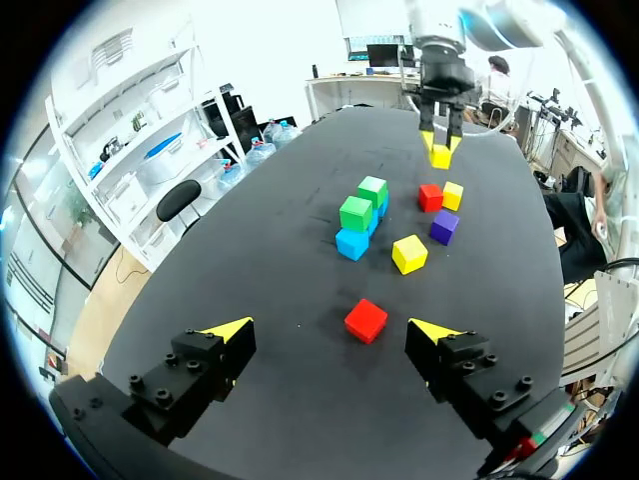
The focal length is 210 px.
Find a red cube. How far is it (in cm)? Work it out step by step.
Pixel: (366, 320)
Edge pixels: (355, 336), (376, 305)
Size in pixels = √((376 - 355)² + (336 - 305)²) = 37 px
Actual size ≈ 3.5 cm
Depth = focal length × actual size / size in pixels = 210 × 3.5 / 37 = 19.9 cm
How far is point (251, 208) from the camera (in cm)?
37.6
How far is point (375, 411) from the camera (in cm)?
14.9
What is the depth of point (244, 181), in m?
0.456
